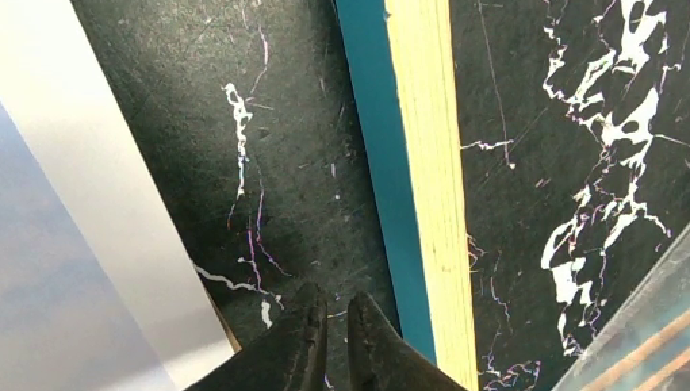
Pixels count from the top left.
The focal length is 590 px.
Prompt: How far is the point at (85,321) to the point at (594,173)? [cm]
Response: 17

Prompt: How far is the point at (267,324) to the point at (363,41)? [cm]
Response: 8

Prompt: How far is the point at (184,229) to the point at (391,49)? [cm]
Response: 6

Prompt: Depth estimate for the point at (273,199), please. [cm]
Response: 14

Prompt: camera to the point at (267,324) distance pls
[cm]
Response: 16

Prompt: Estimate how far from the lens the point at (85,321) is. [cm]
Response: 12

